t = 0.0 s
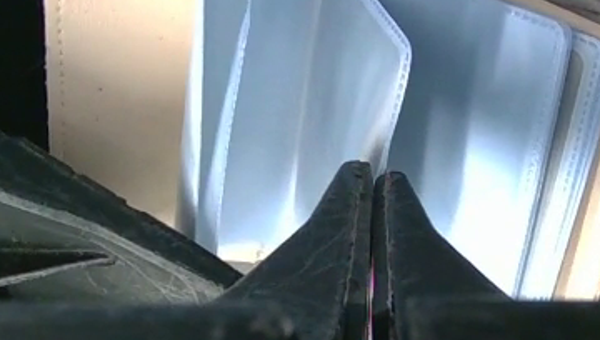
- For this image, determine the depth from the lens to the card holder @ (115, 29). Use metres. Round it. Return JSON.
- {"value_m": 0.17}
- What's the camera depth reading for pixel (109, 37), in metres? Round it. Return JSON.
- {"value_m": 0.17}
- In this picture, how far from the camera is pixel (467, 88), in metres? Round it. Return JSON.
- {"value_m": 0.15}
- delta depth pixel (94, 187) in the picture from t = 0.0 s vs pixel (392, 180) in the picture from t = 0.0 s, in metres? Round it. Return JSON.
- {"value_m": 0.04}
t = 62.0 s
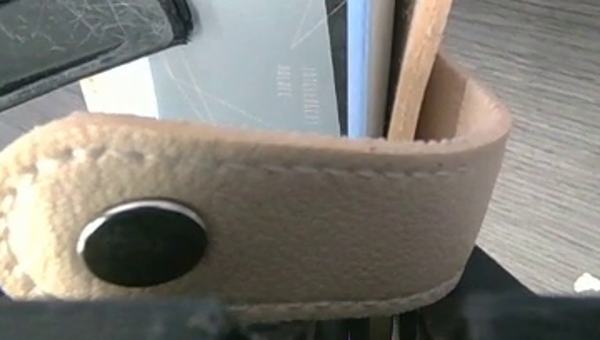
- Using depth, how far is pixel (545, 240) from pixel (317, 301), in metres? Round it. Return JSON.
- {"value_m": 0.20}
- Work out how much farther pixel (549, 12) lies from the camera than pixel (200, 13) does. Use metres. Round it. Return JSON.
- {"value_m": 0.07}
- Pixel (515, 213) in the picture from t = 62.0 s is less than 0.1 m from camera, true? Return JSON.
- {"value": false}
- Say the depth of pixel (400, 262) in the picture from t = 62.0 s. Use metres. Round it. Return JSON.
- {"value_m": 0.06}
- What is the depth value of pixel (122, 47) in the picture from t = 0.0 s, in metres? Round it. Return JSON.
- {"value_m": 0.17}
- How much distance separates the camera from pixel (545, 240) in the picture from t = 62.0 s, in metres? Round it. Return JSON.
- {"value_m": 0.25}
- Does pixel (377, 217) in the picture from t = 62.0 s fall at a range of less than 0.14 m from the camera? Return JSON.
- {"value": true}
